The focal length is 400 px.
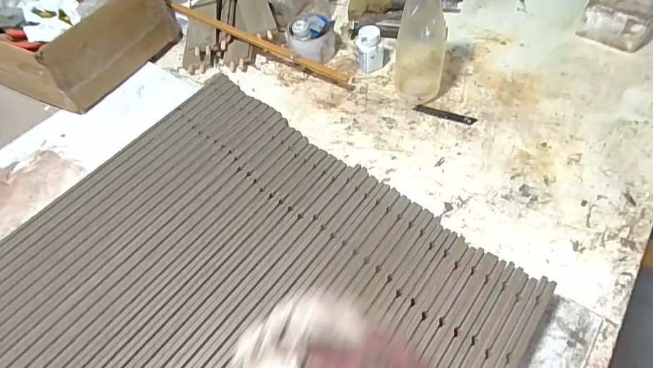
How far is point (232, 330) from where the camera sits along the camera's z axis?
0.400 meters

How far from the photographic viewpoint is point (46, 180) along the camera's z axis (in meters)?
0.621

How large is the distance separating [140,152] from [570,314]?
1.816 ft

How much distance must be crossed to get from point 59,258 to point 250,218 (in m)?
0.219

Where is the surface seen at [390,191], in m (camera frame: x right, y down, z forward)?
(0.075, 0.008, 0.472)

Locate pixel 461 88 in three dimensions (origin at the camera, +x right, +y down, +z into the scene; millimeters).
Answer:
(228, -161, 669)

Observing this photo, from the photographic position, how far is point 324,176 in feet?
1.622

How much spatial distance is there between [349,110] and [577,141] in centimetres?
34.8

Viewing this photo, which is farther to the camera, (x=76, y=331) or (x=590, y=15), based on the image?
(x=590, y=15)

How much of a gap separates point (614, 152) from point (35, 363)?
744 mm

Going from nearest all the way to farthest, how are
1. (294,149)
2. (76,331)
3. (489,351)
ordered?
1. (489,351)
2. (76,331)
3. (294,149)

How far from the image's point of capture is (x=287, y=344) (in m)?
0.336

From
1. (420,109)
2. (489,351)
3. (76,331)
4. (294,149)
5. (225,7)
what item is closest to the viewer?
(489,351)

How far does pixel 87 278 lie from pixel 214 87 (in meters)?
0.307

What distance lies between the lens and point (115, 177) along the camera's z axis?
52.2 cm

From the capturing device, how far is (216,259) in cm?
44.7

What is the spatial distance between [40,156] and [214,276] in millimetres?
413

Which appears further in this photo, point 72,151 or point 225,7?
point 225,7

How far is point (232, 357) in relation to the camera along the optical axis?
383 mm

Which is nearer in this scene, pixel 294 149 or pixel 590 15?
pixel 294 149

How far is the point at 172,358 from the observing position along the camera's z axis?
39.0cm

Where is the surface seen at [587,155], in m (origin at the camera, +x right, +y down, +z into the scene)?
(0.376, -0.041, 0.565)

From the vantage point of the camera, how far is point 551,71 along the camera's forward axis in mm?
672
